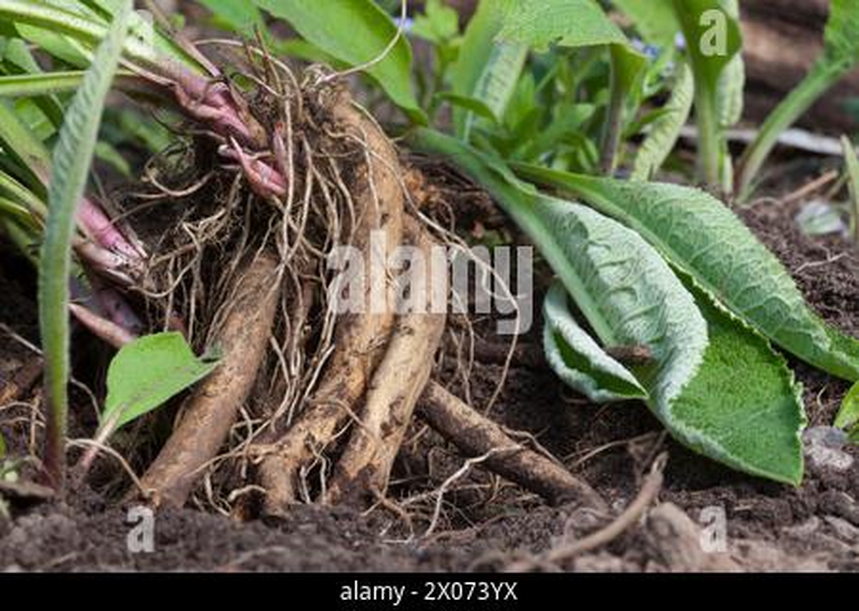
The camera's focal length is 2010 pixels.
What's the depth to the broad green leaf at column 653, row 325 in millimeters? About 884 millimetres.
